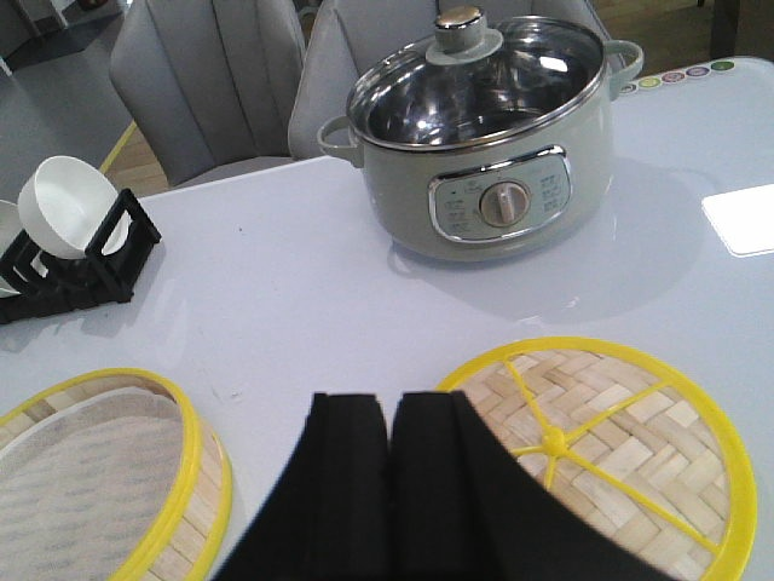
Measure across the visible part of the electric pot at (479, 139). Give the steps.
Real size ≈ 25.8 cm
Opposite edges: (348, 97), (610, 170)
Size in pixels = sqrt((610 - 348)^2 + (170 - 97)^2) = 272 px
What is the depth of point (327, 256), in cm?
65.3
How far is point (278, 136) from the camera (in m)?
1.478
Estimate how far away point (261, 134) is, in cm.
150.7
